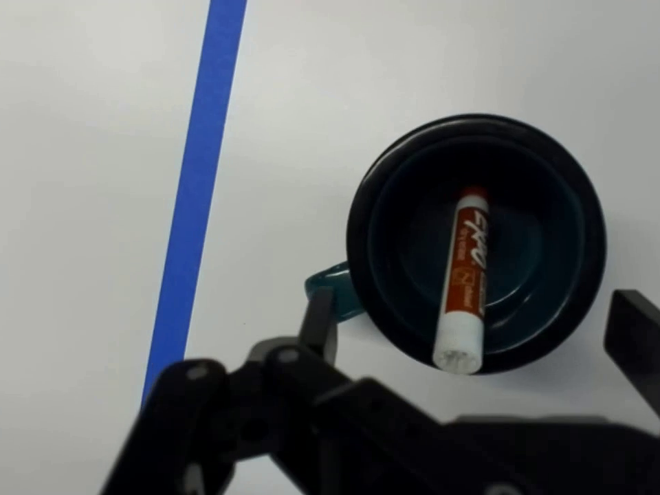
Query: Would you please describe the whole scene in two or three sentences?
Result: Seen from above, a dark teal mug stands on a white surface with a white and reddish-orange Expo marker resting inside it. A strip of blue tape runs along the surface to the left of the mug. Black gripper parts reach in from the bottom and right edges of the view.
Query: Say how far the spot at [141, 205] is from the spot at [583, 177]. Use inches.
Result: Around 10.3 inches, point to point.
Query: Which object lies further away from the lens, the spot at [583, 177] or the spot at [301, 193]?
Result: Probably the spot at [301, 193].
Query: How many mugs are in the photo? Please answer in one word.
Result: One
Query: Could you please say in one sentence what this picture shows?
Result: A dark teal mug with an Expo marker inside it sits on a white surface, with a black gripper in the foreground.
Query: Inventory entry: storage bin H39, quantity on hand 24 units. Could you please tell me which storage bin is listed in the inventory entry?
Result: The storage bin listed is H39.
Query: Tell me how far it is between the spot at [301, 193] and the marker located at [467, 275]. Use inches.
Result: About 5.3 inches.
